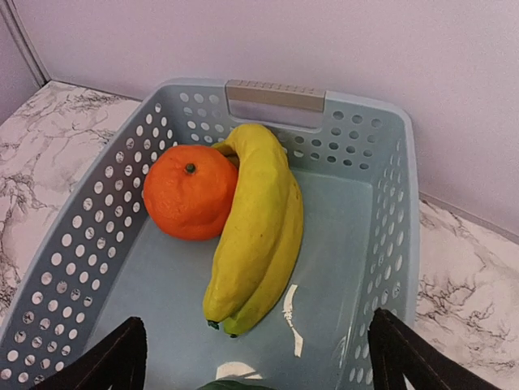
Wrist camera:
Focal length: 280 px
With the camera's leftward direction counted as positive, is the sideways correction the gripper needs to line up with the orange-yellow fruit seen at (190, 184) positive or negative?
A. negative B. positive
B
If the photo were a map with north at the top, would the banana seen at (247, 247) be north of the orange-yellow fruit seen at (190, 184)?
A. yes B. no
B
